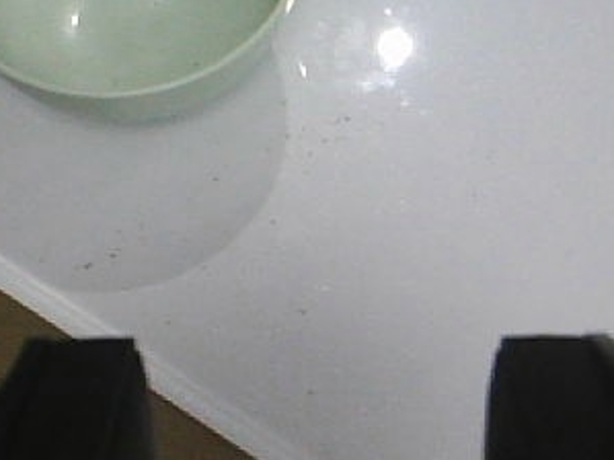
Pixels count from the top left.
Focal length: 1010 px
- dist the surface at [368, 265] to the surface at [502, 278] (inches): 1.9
- the surface at [604, 243] distance from viewpoint (inches): 15.0
- the surface at [237, 181] → the surface at [175, 103] length (inches): 1.7
- range to the surface at [50, 249] (inches): 14.9
- the surface at [502, 278] distance to camera (inches): 14.8
- the surface at [368, 265] camera distance (inches): 14.8
